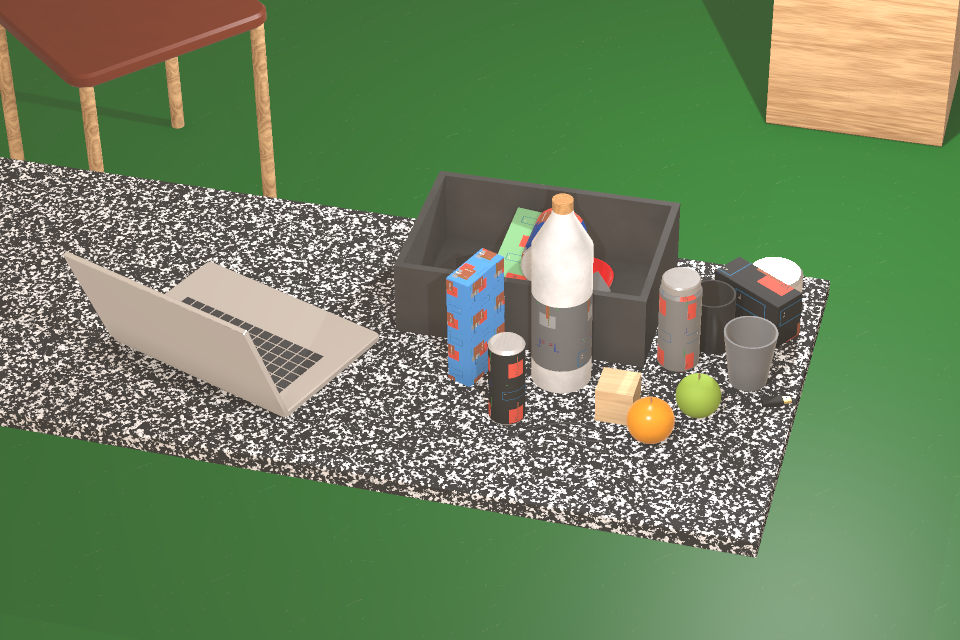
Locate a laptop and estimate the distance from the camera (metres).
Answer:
[222, 348], 3.471 metres

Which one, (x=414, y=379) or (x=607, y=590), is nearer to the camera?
(x=414, y=379)

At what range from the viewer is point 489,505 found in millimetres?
3421

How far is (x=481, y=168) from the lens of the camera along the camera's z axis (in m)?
5.213

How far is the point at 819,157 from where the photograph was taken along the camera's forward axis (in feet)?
17.161

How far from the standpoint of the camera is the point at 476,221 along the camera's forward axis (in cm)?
386.8

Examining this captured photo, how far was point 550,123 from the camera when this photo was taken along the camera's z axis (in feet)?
17.553

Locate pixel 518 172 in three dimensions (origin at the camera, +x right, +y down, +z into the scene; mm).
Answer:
(81, -311, 5199)

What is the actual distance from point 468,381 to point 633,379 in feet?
0.810

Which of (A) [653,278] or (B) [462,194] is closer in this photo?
(A) [653,278]

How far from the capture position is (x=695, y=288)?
353.7 centimetres

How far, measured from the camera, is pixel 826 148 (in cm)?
525.8

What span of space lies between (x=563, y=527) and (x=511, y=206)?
2.377 ft

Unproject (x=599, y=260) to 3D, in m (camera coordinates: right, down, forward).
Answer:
(0.184, -0.091, 3.790)

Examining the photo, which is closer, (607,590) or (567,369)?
(567,369)

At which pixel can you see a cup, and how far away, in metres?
(749, 351), 3.529 metres

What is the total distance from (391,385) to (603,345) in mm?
317

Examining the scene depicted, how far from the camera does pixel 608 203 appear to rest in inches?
148.96

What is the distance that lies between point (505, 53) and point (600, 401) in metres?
2.196
